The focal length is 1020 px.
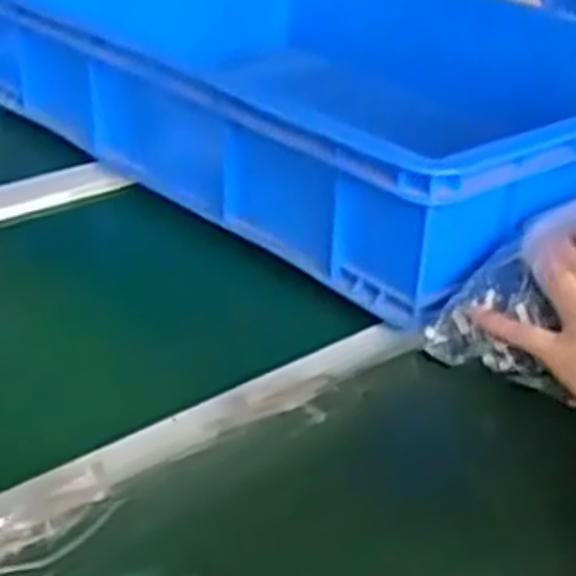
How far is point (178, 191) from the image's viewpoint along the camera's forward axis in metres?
0.816

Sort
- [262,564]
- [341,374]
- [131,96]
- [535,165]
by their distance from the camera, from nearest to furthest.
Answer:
1. [262,564]
2. [341,374]
3. [535,165]
4. [131,96]

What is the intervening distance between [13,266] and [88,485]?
39.3 centimetres

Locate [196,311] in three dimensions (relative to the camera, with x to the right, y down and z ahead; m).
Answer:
(-0.071, 0.018, 0.804)

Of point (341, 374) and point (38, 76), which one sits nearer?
point (341, 374)

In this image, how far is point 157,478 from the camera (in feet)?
1.690

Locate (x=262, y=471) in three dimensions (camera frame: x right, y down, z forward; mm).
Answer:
(-13, 94, 524)

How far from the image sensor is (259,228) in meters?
0.756

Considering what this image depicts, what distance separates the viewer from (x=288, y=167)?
27.70 inches

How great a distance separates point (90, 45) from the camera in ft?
2.733

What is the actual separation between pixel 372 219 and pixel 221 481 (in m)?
0.216

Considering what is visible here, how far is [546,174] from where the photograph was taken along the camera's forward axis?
26.94 inches

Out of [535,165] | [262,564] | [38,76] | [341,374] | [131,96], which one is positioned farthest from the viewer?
[38,76]

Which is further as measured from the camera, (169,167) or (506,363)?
(169,167)

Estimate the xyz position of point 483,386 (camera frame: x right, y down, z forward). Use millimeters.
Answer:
(119, 60, 617)

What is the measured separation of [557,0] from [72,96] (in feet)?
2.542

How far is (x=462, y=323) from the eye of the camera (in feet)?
2.039

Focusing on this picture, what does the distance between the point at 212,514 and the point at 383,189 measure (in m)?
0.230

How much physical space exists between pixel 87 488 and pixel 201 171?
0.348m

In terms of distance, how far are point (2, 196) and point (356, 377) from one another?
1.170ft

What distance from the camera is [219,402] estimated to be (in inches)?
22.60

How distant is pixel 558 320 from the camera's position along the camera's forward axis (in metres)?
0.595
